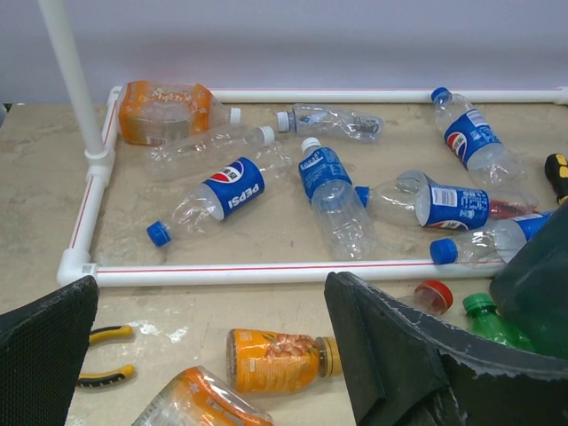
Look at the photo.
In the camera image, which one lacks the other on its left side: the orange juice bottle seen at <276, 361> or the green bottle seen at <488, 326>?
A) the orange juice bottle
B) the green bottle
A)
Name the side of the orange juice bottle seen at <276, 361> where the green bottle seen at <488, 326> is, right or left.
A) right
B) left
A)
